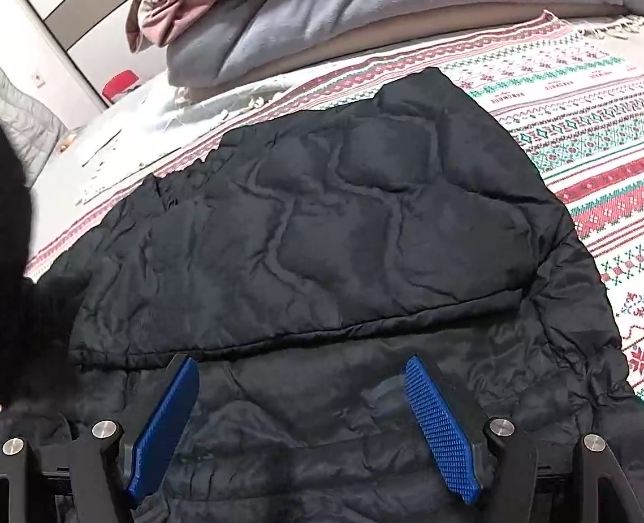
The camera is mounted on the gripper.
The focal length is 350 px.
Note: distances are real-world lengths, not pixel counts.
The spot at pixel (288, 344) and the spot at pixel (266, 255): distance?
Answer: Looks like 5.8 centimetres.
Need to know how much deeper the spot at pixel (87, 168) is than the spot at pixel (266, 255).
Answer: About 50.1 centimetres.
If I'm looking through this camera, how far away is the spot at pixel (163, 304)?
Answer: Somewhere near 23.2 centimetres.
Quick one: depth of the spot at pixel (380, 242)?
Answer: The camera is 18.8 centimetres from the spot at pixel (380, 242).
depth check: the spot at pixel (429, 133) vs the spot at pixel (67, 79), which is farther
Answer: The spot at pixel (67, 79) is further away.
